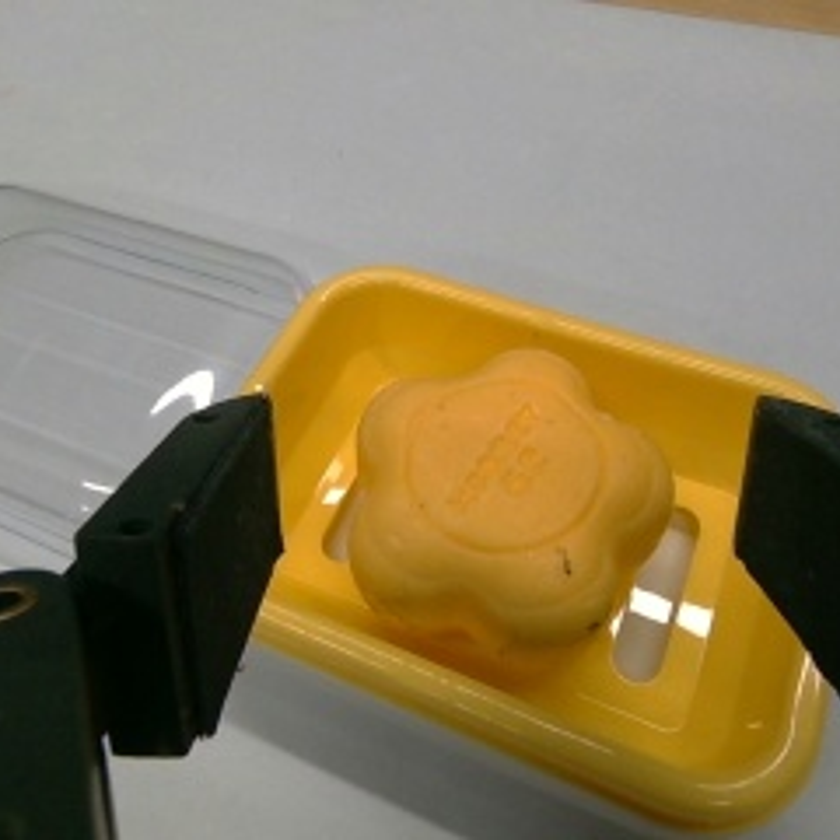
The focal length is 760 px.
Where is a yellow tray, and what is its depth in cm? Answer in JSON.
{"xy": [677, 729], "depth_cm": 15.4}
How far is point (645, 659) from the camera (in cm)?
16.3
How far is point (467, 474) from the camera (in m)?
0.14
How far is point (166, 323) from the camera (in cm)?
23.0
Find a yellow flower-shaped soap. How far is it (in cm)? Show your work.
Position in the image: (512, 484)
Endpoints: (357, 485), (667, 515)
Span in the image = sqrt((667 - 357)^2 + (515 - 485)^2) = 311 px
Real span ≈ 6.0 cm
Distance from the camera = focal length * real span / span in the image = 760 * 6.0 / 311 = 14.7 cm
